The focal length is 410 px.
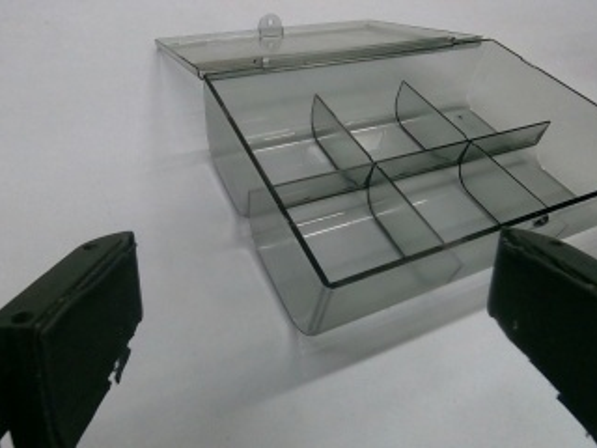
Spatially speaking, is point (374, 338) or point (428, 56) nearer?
point (374, 338)

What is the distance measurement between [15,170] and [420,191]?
0.20 m

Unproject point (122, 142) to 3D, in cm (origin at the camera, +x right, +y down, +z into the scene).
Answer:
(-9.4, -4.3, 20.9)

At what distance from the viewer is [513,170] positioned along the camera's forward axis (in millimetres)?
238

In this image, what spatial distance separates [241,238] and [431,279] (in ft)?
0.26

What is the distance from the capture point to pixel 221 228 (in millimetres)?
181

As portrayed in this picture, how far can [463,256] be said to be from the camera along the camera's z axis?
145 millimetres

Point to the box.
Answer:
(400,187)

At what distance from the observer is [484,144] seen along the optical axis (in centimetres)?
21.8

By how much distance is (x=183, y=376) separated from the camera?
13.6 cm

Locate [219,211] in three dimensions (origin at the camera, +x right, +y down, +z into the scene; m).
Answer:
(-0.037, -0.006, 0.187)

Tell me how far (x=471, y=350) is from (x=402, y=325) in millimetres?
27

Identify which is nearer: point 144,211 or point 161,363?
point 161,363

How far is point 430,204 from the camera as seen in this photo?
0.21 m

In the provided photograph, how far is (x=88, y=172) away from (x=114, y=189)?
19 mm

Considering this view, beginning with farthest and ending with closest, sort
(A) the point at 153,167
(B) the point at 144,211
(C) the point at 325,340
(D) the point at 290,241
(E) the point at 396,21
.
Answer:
(E) the point at 396,21
(A) the point at 153,167
(B) the point at 144,211
(C) the point at 325,340
(D) the point at 290,241

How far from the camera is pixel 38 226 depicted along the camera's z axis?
0.17 meters

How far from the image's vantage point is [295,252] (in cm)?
13.0
